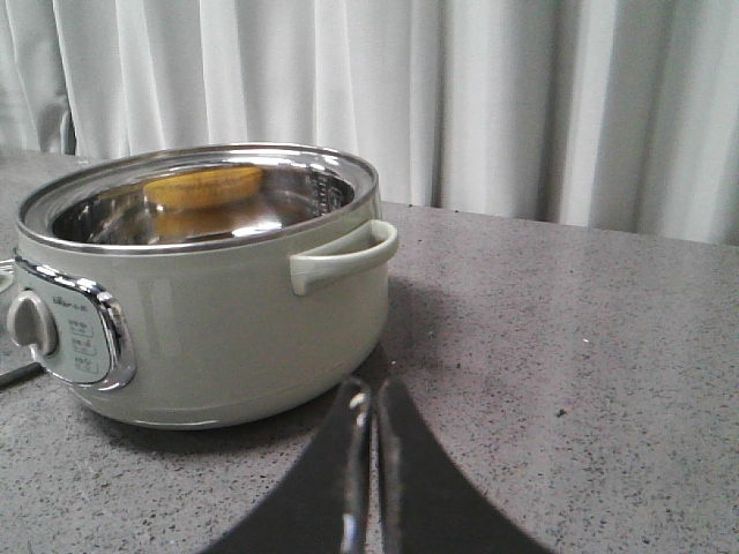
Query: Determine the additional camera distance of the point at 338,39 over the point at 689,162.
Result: 96 mm.
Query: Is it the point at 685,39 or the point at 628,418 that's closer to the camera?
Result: The point at 628,418.
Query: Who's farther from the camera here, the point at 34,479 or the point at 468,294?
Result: The point at 468,294.
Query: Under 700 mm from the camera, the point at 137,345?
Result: Yes.
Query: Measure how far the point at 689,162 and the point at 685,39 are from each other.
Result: 124 mm.
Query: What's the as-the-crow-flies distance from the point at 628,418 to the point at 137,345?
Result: 302 mm.
